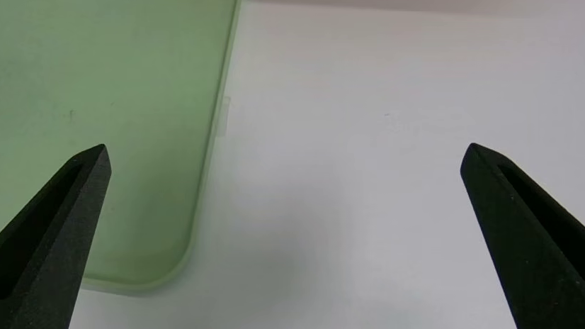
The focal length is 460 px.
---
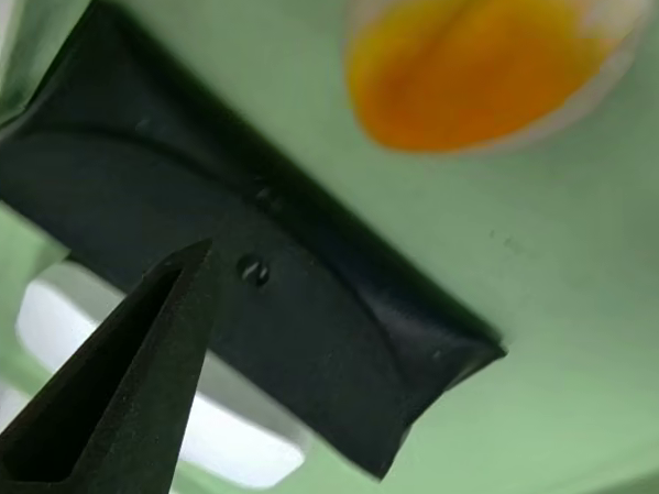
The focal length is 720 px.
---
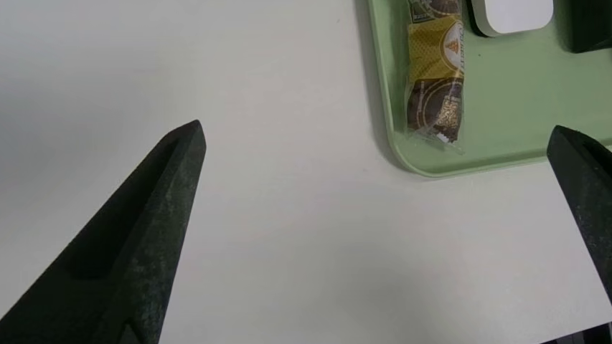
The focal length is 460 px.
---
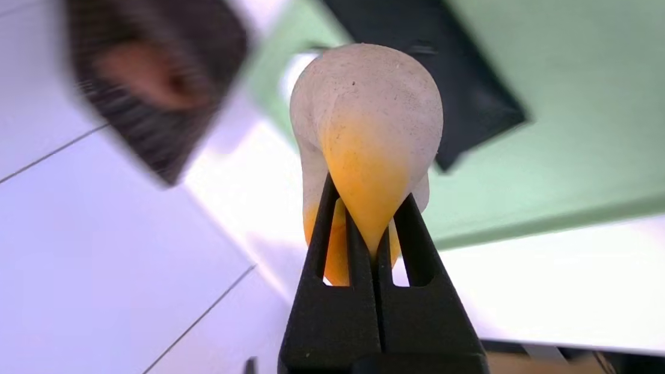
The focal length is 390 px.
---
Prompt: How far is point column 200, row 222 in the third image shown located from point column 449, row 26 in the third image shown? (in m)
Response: 0.203 meters

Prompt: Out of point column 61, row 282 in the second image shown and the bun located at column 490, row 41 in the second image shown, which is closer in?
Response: The bun located at column 490, row 41 in the second image shown

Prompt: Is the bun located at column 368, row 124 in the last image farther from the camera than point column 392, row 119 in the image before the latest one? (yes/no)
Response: No

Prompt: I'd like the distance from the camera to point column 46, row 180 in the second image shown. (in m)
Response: 0.225 meters

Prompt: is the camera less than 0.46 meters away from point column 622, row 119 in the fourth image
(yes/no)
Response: Yes

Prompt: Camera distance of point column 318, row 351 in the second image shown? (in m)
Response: 0.228 meters

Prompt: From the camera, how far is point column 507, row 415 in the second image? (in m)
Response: 0.264 meters

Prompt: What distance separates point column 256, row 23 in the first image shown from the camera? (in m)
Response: 0.349 meters

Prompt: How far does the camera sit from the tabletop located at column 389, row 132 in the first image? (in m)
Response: 0.315 meters

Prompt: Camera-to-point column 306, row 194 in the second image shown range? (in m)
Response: 0.224 meters

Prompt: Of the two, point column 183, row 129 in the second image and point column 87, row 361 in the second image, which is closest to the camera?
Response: Point column 87, row 361 in the second image

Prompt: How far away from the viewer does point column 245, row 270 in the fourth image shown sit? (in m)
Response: 0.815 meters

